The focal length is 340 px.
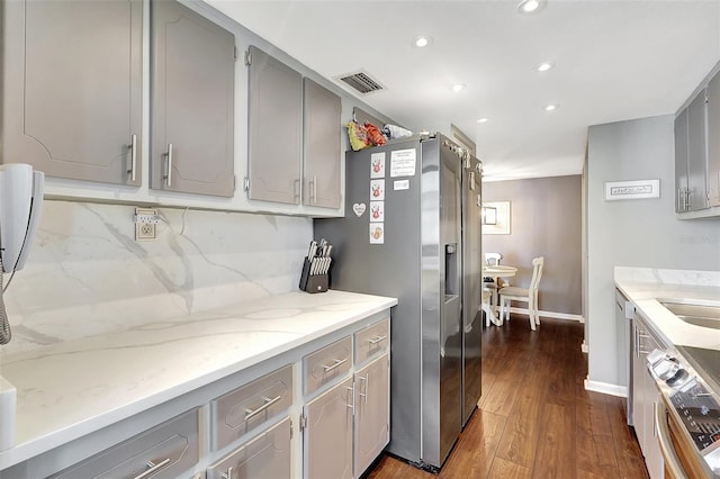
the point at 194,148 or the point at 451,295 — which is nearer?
the point at 194,148

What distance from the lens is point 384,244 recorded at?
2014 millimetres

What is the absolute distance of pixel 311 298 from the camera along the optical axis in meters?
1.99

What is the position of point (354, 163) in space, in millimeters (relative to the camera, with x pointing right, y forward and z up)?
(-32, 2148, 487)

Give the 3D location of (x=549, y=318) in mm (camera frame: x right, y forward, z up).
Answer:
(3080, 5445, -1289)

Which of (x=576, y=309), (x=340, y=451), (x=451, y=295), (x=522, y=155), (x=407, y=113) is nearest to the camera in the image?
(x=340, y=451)

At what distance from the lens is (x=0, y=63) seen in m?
0.87

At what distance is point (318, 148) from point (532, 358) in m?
3.27

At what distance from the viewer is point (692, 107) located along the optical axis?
7.39 feet

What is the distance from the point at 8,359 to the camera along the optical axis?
103 centimetres

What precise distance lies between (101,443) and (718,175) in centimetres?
291

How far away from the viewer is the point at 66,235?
1.21 m

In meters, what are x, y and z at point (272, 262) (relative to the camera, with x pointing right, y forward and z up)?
(-0.53, 2.05, -0.14)

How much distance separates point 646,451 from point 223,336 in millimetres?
2228

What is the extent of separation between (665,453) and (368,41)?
1969 millimetres

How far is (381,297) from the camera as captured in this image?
2008mm

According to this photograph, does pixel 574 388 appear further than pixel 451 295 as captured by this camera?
Yes

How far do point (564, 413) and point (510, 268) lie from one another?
274 centimetres

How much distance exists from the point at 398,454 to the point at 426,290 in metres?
1.00

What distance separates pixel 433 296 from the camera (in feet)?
6.12

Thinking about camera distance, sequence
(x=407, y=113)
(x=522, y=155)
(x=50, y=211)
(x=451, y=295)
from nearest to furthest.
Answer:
(x=50, y=211), (x=451, y=295), (x=407, y=113), (x=522, y=155)

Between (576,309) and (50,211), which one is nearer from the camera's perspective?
(50,211)

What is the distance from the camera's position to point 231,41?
1.47 meters
